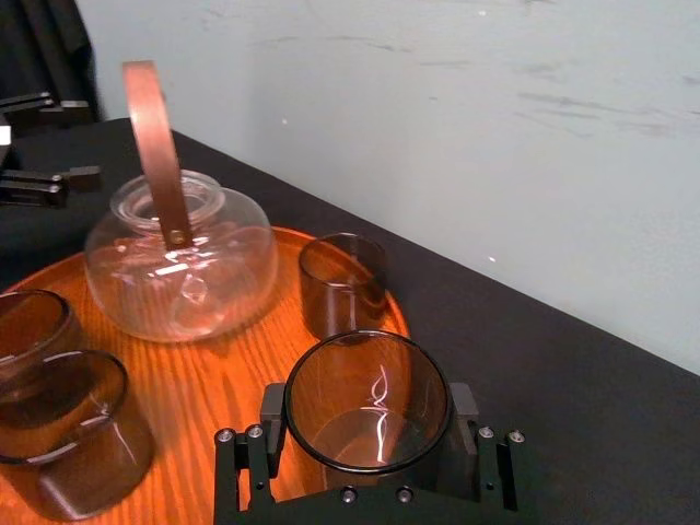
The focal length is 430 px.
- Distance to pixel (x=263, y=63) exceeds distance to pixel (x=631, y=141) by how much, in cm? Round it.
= 23
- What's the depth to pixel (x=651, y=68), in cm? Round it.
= 27
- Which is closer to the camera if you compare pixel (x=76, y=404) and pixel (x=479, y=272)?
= pixel (x=76, y=404)
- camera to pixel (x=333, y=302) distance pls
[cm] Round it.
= 30
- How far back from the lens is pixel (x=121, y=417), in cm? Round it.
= 21
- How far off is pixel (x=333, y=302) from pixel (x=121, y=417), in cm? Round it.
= 15
